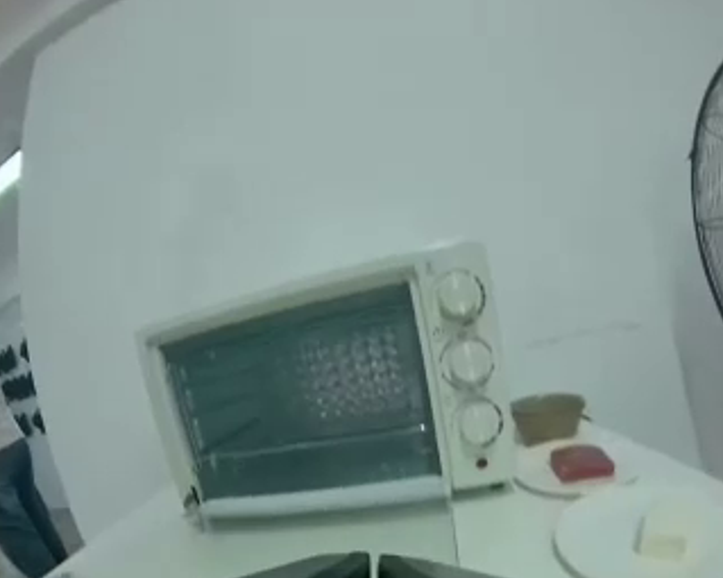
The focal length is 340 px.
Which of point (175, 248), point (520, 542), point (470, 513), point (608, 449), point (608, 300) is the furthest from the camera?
point (175, 248)

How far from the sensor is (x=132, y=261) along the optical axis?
68.9 cm

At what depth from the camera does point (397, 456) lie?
0.34m

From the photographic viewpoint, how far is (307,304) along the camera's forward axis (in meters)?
0.37

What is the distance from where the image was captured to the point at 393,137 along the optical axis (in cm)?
67.2

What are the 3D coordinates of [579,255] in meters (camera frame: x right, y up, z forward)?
(0.414, 0.085, 0.610)

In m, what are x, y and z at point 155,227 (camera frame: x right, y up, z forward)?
(-0.431, 0.147, 0.694)

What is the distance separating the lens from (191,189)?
2.286 feet

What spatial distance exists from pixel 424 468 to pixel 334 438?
11.0 centimetres

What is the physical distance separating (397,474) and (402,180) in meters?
0.52

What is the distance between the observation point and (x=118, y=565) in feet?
0.90

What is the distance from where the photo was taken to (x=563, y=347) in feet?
1.92

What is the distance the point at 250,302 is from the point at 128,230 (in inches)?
21.03

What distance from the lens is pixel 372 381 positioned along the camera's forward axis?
0.36 m

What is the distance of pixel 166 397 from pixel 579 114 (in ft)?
2.96

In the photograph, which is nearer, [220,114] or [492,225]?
[492,225]

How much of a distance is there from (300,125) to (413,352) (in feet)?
1.80

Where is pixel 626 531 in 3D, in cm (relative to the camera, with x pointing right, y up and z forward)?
(21.9, -18.2, 18.4)

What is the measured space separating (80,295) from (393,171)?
2.408 feet

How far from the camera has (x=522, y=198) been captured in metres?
0.64

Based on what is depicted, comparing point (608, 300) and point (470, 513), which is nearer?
point (470, 513)

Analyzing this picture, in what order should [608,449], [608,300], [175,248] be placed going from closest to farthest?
[608,449] → [608,300] → [175,248]
